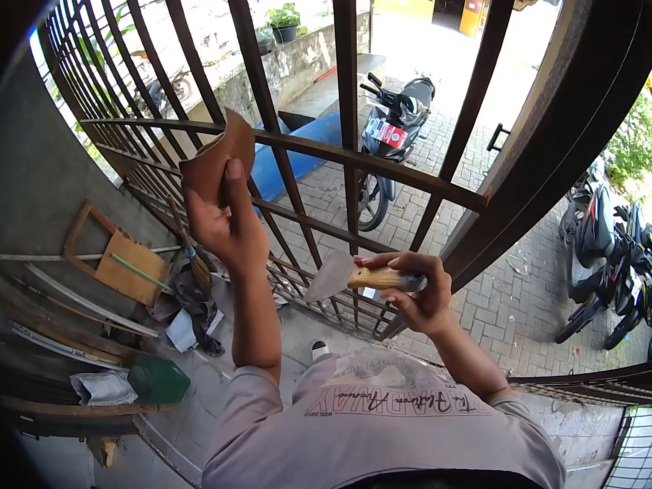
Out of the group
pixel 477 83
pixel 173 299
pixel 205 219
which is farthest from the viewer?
pixel 173 299

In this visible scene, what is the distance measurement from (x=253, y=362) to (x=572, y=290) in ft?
7.518

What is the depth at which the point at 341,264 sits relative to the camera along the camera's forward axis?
1.186ft

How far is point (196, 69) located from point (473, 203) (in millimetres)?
395

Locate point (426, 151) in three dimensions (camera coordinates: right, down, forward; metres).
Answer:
(1.057, -1.013, 2.403)

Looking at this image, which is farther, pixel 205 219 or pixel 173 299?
pixel 173 299

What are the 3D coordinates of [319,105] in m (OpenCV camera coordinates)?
(-0.098, -1.368, 2.207)

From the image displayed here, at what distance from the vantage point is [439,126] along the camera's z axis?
106.83 inches

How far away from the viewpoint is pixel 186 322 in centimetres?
135.3

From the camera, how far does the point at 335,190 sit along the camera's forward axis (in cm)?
218.8

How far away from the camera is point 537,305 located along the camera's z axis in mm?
1483

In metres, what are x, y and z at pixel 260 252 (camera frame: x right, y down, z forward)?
(-0.068, 0.008, 0.254)

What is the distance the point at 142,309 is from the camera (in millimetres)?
1399

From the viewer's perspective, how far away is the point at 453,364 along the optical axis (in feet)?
1.070

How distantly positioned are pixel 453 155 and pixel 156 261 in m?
1.884

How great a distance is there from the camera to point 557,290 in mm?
1519

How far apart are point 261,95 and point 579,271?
2489 mm

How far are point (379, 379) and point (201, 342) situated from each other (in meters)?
1.461

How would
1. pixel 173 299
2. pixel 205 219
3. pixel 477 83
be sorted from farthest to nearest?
pixel 173 299, pixel 205 219, pixel 477 83

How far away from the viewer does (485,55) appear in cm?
11.2

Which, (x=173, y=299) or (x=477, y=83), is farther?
(x=173, y=299)

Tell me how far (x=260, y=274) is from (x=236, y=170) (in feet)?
0.391
